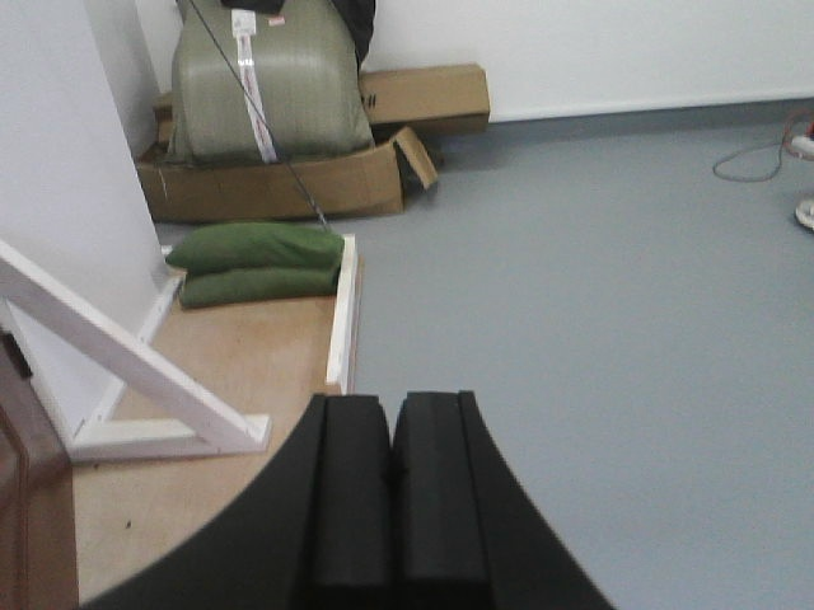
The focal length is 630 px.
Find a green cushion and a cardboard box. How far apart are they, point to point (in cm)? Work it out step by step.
Green cushion: at (216, 248), depth ≈ 172.2 cm
Cardboard box: at (360, 183), depth ≈ 211.4 cm
Offset across the image ≈ 44.2 cm
Depth offset = 211.4 - 172.2 = 39.2 cm
Straight-line distance = √(offset across the image² + depth offset²) = √(44.2² + 39.2²) = 59.1 cm
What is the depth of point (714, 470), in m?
1.191
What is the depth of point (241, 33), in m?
2.014
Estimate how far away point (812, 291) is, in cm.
164.4
